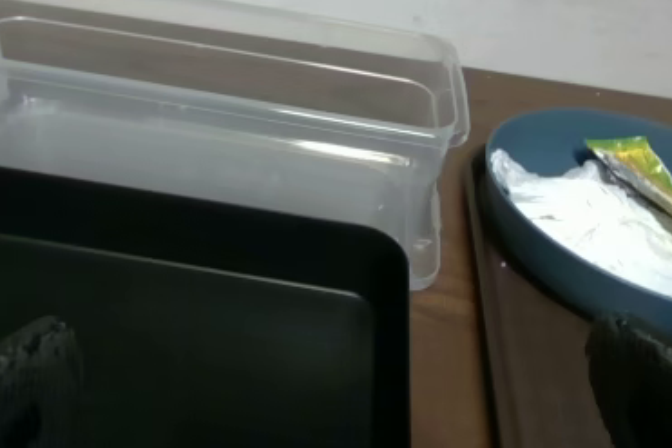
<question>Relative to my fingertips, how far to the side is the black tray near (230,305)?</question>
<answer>5.2 centimeters left, approximately.</answer>
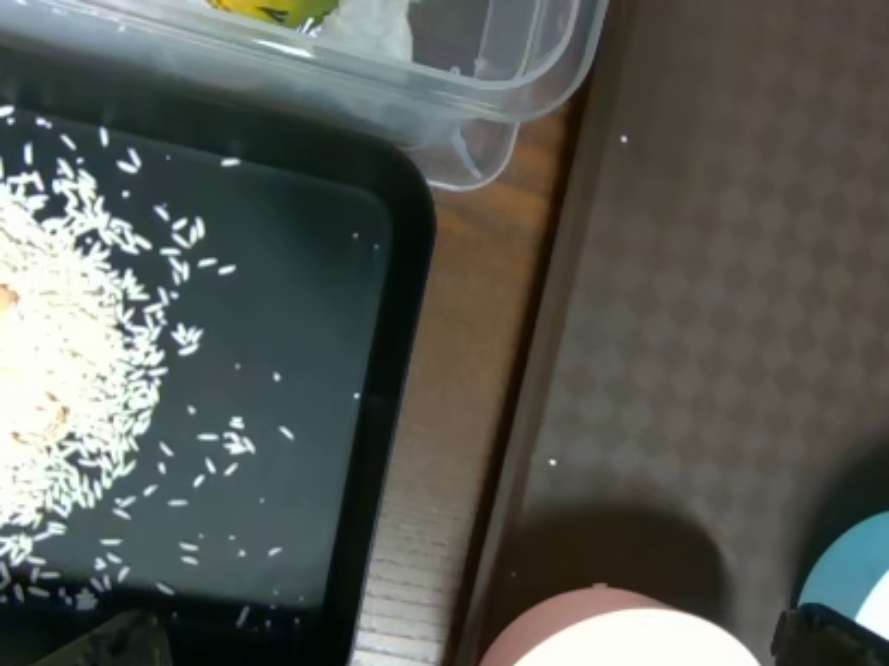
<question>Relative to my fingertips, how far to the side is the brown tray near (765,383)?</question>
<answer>12.1 centimeters right, approximately.</answer>
